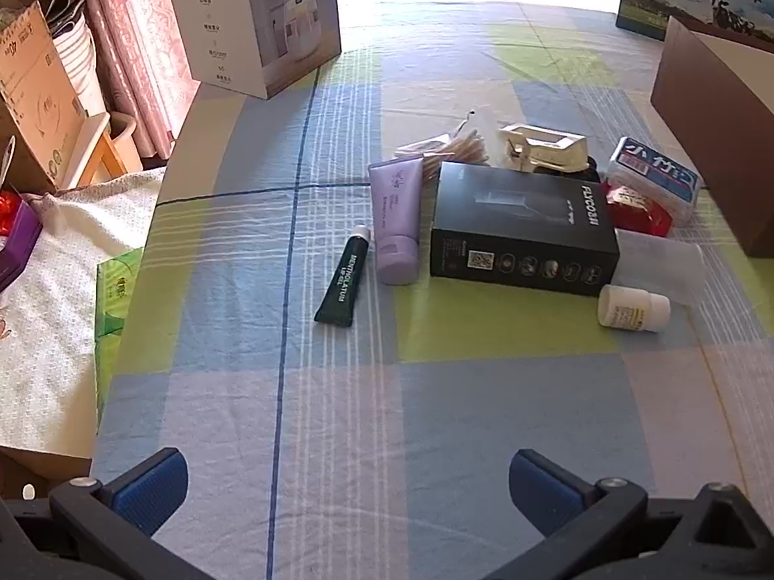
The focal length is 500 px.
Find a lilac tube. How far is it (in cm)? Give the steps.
Location: (393, 179)
Endpoints: (373, 220), (419, 220)
Span in the image = 419 - 373 = 46 px
Actual span ≈ 3.2 cm
Depth = focal length * actual span / span in the image = 500 * 3.2 / 46 = 34.8 cm
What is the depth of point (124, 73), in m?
1.376
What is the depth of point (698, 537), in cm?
6.8
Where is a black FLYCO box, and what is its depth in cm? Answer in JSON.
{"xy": [507, 227], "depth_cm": 30.1}
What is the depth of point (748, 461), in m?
0.234
